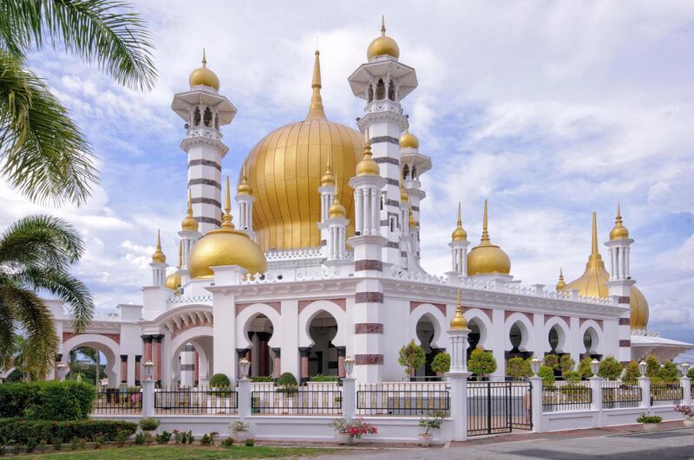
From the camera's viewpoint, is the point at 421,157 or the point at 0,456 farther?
the point at 421,157

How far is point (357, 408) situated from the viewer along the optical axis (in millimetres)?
19891

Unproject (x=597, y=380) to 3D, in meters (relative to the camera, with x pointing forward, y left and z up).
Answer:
(22.97, -7.77, -4.68)

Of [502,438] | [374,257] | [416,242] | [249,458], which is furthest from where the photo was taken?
[416,242]

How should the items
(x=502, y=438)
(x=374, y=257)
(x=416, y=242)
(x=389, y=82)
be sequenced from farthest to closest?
1. (x=416, y=242)
2. (x=389, y=82)
3. (x=374, y=257)
4. (x=502, y=438)

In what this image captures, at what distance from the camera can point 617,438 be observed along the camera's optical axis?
763 inches

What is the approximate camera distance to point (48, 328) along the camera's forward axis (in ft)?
61.3

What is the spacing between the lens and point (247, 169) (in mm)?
41656

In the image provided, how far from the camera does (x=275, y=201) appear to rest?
3922 centimetres

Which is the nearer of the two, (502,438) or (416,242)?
(502,438)

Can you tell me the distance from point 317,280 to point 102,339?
15.4 m

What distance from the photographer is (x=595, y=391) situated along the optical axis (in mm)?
23031

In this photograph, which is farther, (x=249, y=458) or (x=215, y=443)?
(x=215, y=443)

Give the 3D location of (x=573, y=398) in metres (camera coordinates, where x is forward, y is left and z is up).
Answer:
(22.23, -6.81, -5.05)

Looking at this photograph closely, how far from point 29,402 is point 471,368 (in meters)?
16.5

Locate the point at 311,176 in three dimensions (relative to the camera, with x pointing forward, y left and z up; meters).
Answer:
(38.72, 1.84, 2.81)

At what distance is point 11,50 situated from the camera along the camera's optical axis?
10398mm

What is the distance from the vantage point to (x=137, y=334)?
124 feet

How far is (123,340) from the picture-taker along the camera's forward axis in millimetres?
37500

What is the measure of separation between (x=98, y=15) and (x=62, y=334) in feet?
94.4

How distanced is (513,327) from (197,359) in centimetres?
1626

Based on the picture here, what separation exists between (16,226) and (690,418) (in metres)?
21.3

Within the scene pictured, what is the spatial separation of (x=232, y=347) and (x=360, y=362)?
5.30m
